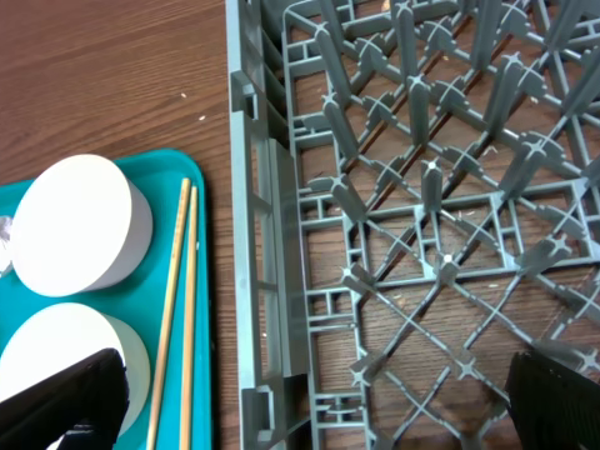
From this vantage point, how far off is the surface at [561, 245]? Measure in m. 0.184
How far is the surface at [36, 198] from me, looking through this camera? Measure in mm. 360
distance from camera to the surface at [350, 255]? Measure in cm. 29.5
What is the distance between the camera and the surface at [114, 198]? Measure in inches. 13.5
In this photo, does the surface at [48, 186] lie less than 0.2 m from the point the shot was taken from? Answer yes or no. No.
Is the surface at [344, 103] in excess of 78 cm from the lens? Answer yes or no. No.
